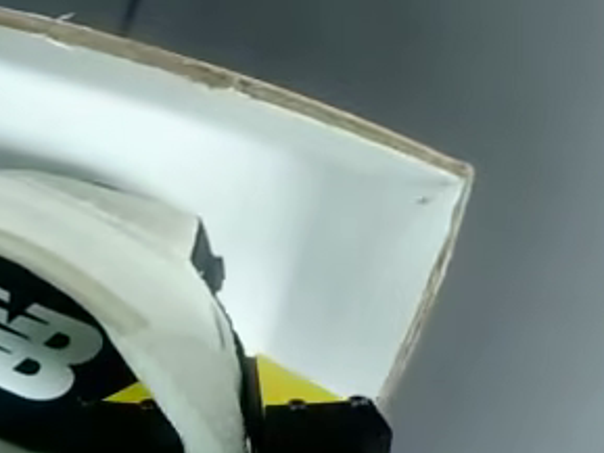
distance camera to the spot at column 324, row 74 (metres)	0.217
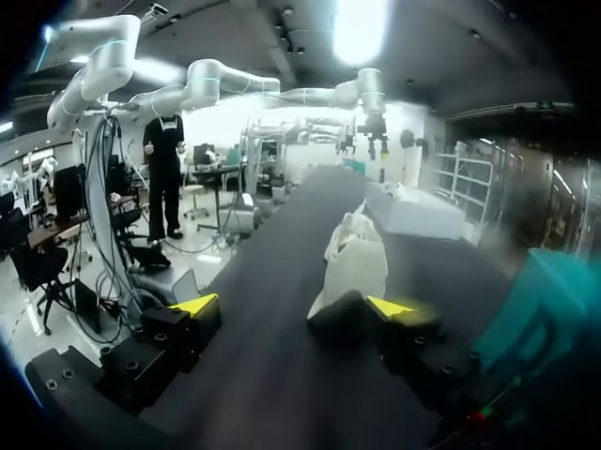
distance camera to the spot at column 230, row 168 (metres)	2.290
